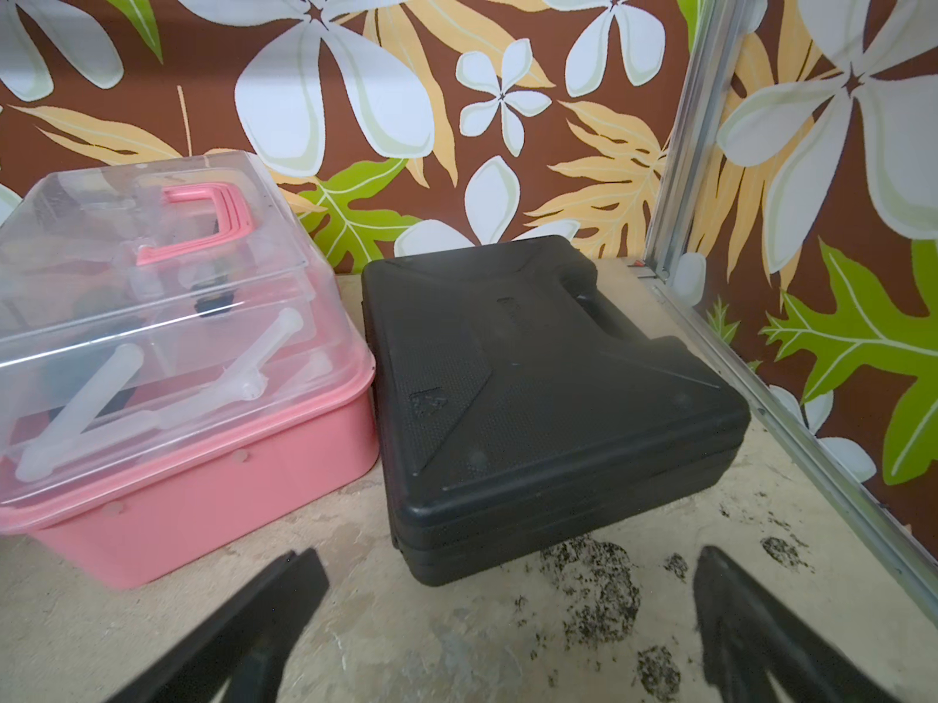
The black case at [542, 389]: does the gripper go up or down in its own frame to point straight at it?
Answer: You'd move down.
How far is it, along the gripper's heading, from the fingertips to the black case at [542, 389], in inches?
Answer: 4.7 in or so.
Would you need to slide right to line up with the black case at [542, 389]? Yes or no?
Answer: Yes.
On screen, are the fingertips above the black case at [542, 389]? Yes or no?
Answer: No.
